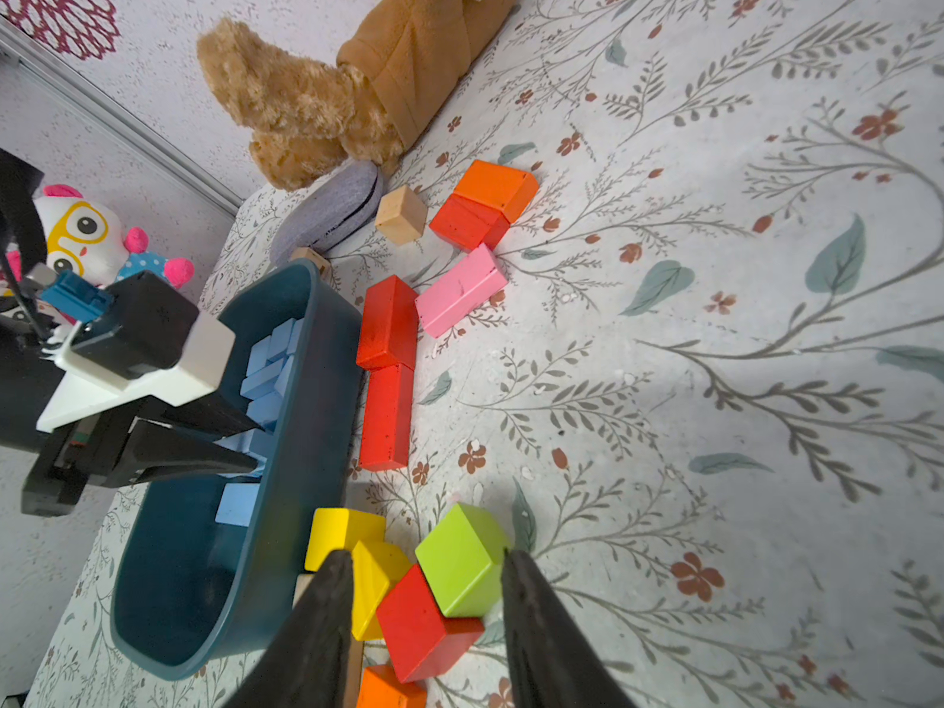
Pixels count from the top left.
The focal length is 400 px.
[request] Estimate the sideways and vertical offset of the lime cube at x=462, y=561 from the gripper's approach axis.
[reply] right: 14 millimeters, down: 60 millimeters
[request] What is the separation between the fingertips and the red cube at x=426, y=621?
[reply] approx. 88 millimeters
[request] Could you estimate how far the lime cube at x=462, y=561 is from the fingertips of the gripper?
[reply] approx. 78 millimeters
